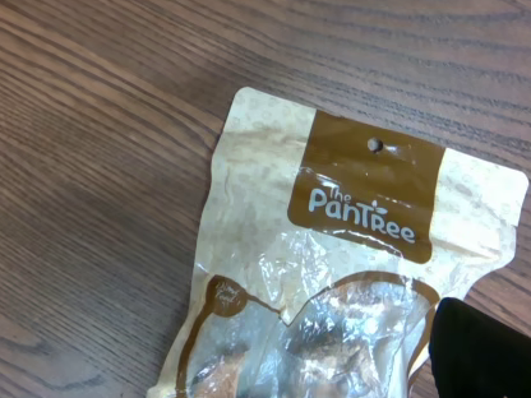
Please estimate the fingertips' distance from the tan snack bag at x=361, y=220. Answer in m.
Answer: about 0.128 m
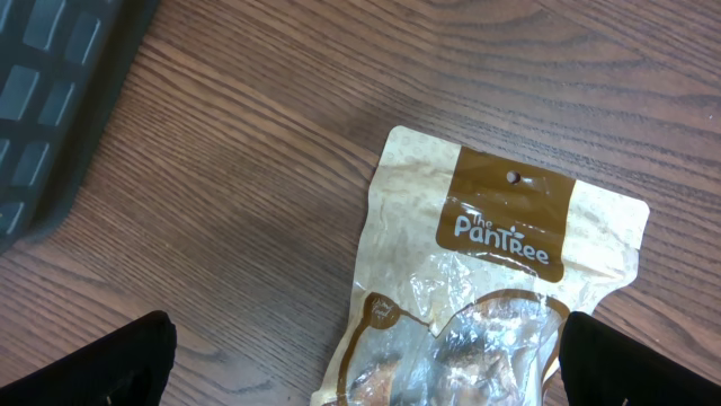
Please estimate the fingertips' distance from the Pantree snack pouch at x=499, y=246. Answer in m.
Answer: about 0.128 m
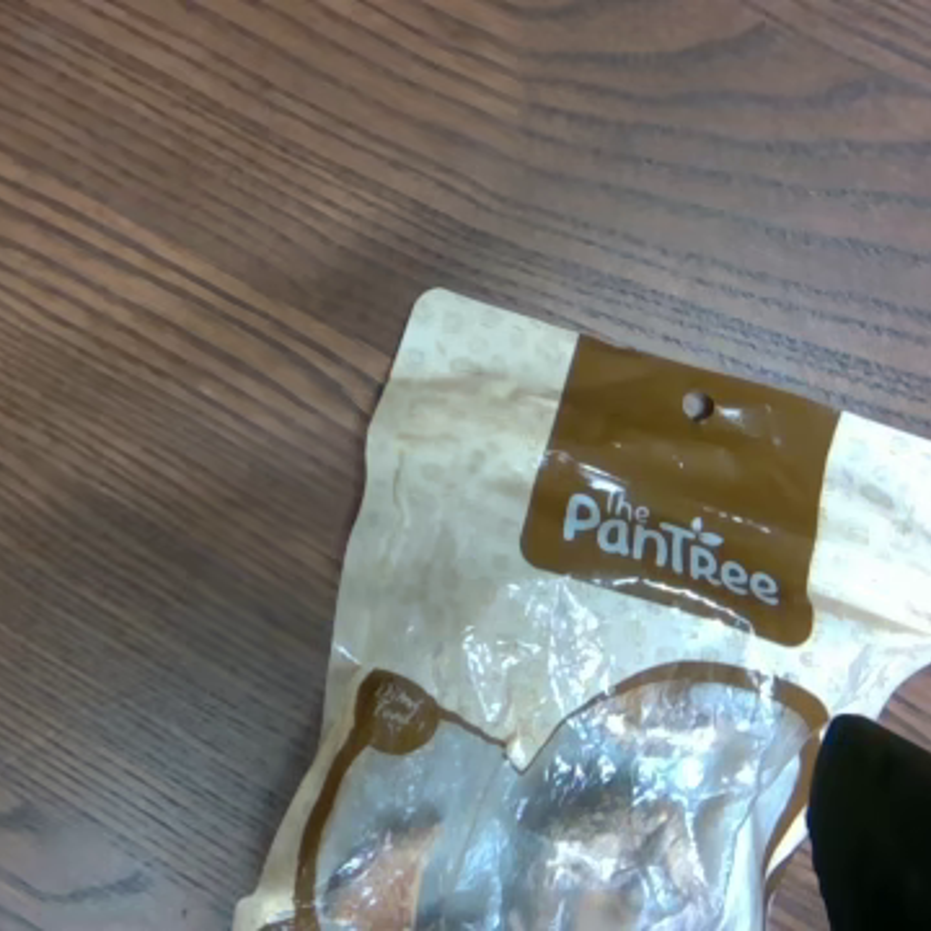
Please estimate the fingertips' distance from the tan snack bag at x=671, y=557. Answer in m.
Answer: about 0.128 m
